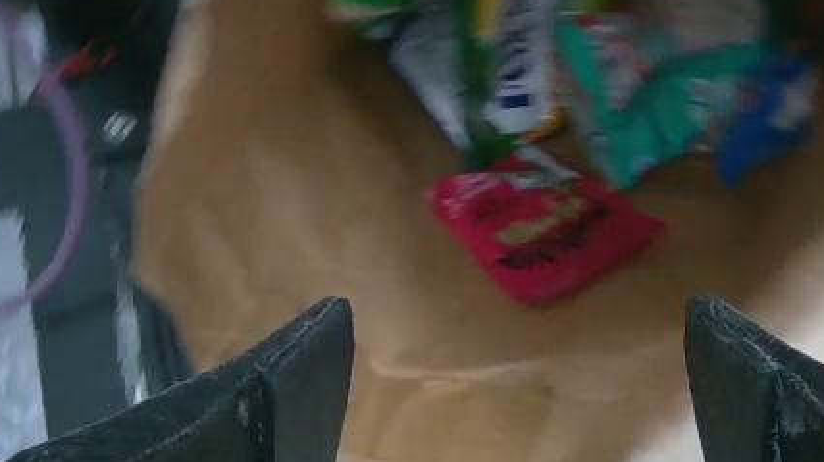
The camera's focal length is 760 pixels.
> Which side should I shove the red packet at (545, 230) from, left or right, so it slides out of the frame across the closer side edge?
Left
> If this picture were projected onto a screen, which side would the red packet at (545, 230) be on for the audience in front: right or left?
Right
